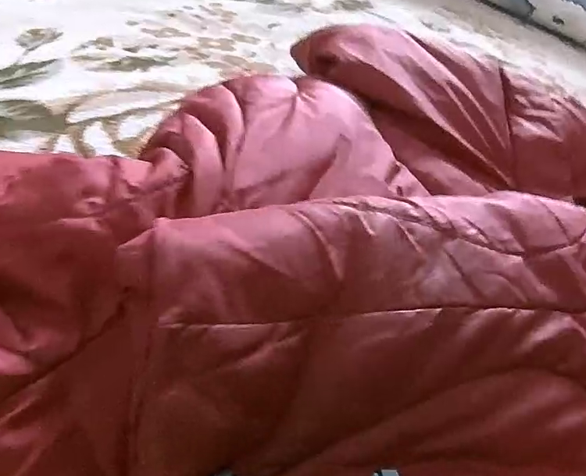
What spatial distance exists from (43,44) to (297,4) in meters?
0.26

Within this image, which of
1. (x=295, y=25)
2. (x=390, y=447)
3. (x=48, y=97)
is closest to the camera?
(x=390, y=447)

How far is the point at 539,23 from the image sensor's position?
28.43 inches

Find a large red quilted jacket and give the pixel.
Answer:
(375, 314)

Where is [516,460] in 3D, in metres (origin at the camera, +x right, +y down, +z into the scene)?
(0.069, 0.064, 0.126)

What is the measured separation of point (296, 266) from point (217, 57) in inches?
11.93

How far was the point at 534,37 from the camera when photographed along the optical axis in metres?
0.65

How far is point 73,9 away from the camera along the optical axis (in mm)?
403

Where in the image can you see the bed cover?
[62, 23]

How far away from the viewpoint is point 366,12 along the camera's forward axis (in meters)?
0.50

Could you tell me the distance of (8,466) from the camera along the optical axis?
0.11m

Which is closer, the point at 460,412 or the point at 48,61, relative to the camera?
the point at 460,412

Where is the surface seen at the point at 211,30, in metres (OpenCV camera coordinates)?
(-0.070, -0.189, 0.405)

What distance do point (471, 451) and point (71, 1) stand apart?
503 mm

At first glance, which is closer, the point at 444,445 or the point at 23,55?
the point at 444,445

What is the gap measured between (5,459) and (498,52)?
0.61 metres

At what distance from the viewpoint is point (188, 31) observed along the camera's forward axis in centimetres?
39.7

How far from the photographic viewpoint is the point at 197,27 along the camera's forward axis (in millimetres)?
405

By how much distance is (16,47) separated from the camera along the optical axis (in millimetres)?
350
